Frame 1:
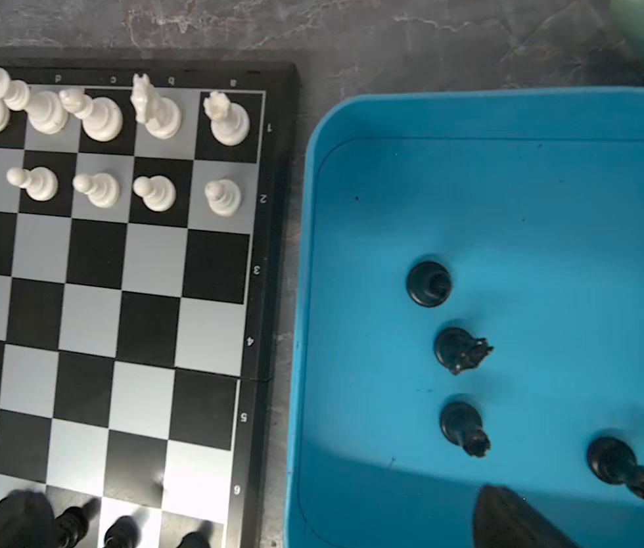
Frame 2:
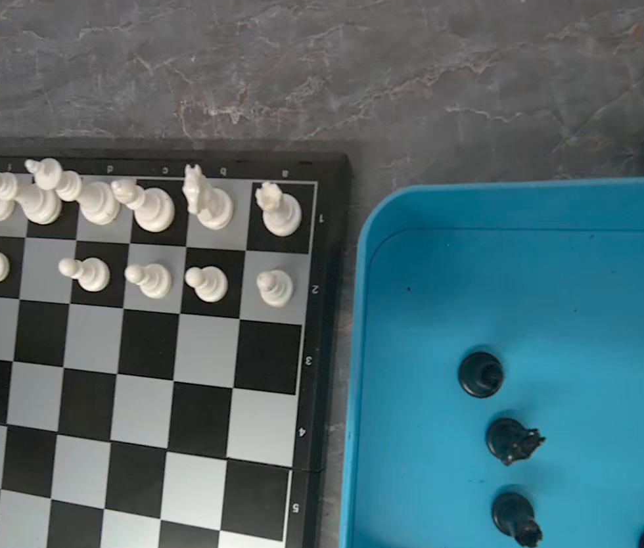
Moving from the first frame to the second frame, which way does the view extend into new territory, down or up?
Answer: up
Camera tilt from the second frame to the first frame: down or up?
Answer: down
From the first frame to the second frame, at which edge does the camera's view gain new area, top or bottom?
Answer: top
